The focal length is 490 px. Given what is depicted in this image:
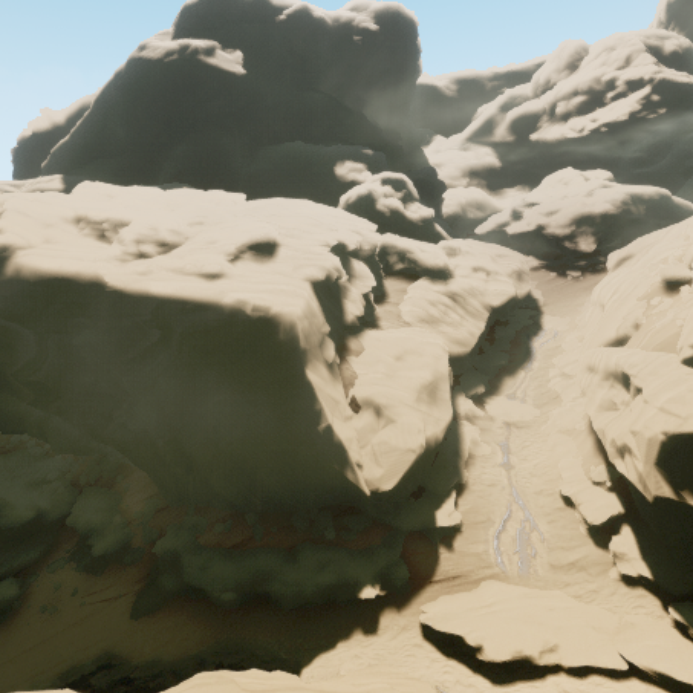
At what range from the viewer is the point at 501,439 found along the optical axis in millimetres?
25442

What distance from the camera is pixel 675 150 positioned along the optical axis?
250 ft

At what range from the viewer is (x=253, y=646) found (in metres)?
16.8

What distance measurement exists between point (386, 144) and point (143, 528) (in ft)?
176

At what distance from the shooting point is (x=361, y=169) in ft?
161

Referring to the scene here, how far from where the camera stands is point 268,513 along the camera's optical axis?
66.6ft

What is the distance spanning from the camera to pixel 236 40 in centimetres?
5918

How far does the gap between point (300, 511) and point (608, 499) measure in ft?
39.2

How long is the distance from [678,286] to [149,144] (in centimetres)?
5164

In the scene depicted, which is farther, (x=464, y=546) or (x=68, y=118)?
(x=68, y=118)

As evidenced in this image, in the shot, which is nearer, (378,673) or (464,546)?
(378,673)

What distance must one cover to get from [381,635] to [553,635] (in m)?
5.16

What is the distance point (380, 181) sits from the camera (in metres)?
45.1

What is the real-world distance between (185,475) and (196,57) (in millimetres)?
50419

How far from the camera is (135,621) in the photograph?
18.8 meters

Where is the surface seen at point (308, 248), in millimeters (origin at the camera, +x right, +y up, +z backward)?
(-2116, 5414, -26359)

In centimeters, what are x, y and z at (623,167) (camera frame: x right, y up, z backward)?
(4095, 2674, -7244)

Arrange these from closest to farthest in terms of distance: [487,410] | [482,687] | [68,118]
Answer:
[482,687], [487,410], [68,118]

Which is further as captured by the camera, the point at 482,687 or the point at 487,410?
the point at 487,410

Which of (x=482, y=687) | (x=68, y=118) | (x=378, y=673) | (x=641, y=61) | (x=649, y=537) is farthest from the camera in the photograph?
(x=68, y=118)

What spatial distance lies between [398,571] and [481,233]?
45741 mm

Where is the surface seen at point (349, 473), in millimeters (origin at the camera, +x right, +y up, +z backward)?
(85, -4757, -19006)

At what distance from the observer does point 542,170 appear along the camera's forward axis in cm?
7519
